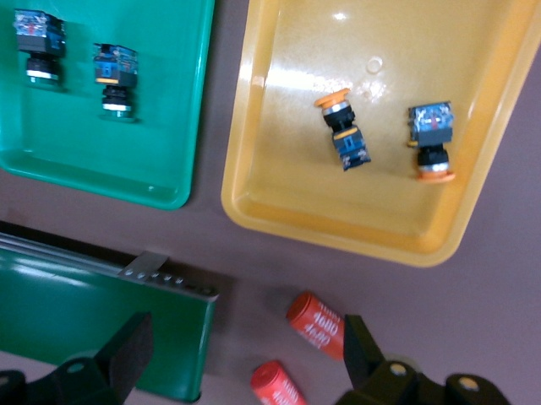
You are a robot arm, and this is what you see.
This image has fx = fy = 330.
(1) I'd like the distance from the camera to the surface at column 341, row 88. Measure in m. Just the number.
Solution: 0.347
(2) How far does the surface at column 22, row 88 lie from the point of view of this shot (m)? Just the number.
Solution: 0.393
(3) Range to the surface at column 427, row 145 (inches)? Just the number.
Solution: 12.9
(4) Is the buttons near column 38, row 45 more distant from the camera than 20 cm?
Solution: Yes.
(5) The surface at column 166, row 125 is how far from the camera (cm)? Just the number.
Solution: 38.1
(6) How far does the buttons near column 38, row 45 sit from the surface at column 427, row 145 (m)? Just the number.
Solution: 0.421
